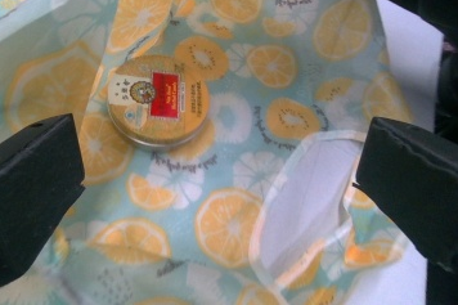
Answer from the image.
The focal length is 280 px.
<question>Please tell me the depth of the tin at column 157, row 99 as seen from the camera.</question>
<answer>19.1 centimetres</answer>
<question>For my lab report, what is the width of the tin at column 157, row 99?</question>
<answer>6.9 centimetres</answer>
